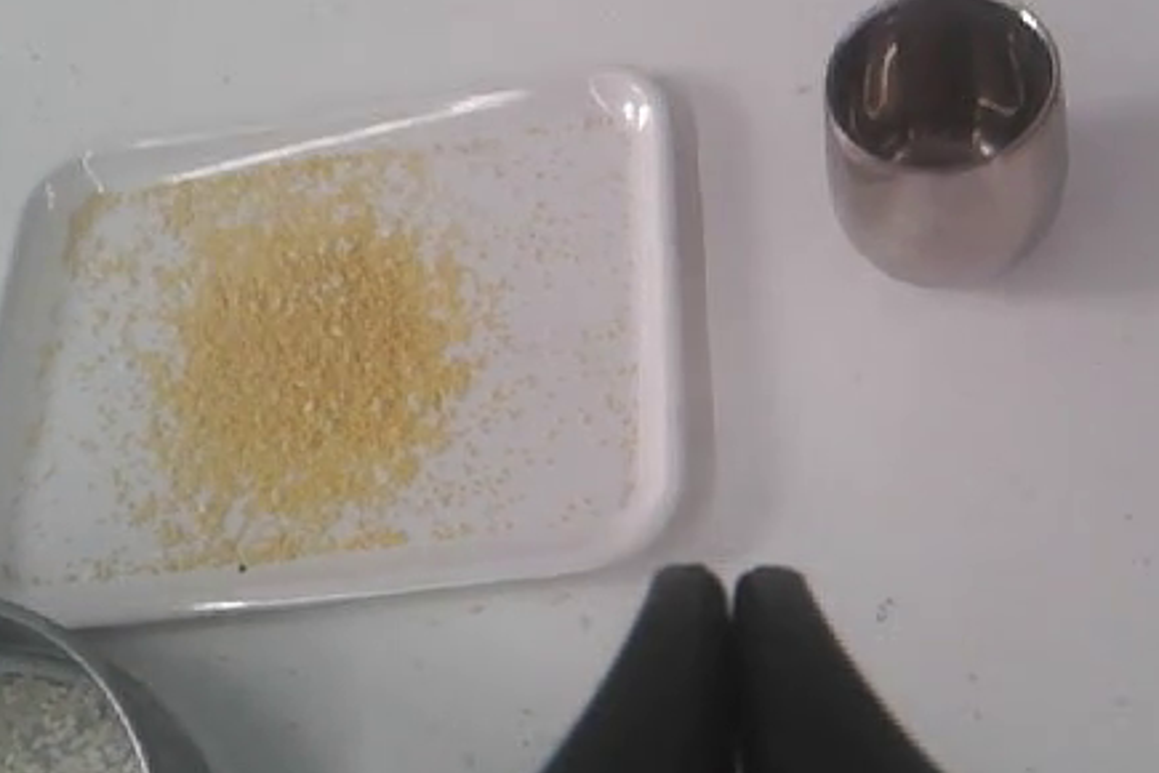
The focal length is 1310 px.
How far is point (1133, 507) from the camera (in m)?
0.400
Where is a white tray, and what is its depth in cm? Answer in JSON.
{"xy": [542, 179], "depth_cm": 50.0}
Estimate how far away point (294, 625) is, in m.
0.436
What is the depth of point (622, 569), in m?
0.423
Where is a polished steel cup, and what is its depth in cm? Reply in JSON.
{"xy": [947, 113], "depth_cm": 44.1}
